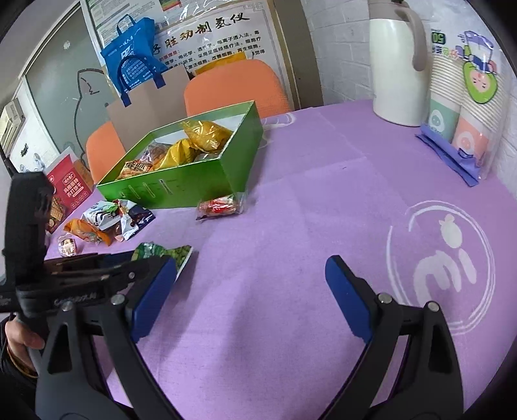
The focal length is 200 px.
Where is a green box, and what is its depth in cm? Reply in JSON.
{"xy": [194, 184], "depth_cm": 23.4}
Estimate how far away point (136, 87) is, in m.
0.635
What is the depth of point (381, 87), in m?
0.265
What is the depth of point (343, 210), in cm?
19.3
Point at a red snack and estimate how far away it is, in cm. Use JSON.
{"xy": [220, 207], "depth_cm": 22.5}
